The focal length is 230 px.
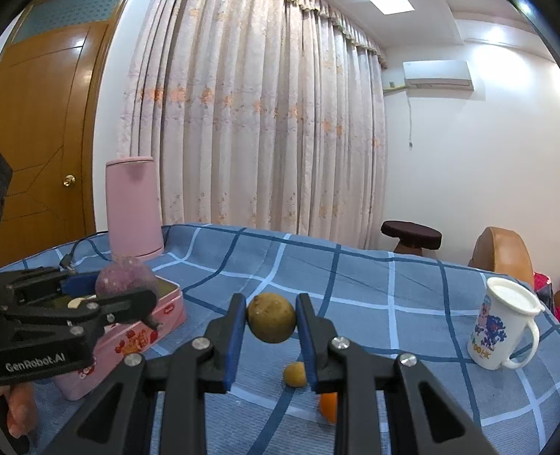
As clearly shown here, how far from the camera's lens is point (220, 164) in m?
1.198

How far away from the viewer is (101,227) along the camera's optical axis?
2.969 feet

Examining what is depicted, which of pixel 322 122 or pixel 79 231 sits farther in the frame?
pixel 322 122

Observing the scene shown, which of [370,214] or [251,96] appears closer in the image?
[251,96]

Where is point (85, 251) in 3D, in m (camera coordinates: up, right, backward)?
(-0.049, -0.472, -0.398)

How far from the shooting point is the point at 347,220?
2085 mm

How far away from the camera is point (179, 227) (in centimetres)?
52.2

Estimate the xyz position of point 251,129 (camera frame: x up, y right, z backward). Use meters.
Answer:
(0.584, -0.162, -1.263)

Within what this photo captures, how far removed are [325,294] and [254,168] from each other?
43.21 inches

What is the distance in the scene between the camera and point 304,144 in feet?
4.962

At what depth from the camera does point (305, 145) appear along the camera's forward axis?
1.514 m

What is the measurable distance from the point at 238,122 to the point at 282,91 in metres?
0.408

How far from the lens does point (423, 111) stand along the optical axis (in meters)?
1.883

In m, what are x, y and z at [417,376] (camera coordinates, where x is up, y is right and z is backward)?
(-0.048, 0.047, -0.053)

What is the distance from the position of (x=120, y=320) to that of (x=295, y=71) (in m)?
1.656

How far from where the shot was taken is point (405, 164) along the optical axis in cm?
218.4

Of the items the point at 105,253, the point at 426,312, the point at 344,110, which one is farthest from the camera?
the point at 344,110

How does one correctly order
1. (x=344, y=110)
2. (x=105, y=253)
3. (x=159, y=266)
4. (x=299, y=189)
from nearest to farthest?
1. (x=159, y=266)
2. (x=105, y=253)
3. (x=299, y=189)
4. (x=344, y=110)

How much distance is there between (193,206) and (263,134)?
2.025ft

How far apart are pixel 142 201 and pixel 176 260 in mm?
148

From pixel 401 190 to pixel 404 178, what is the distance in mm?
143

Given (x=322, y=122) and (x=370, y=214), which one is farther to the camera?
(x=370, y=214)

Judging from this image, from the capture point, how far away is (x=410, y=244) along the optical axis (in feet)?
5.777
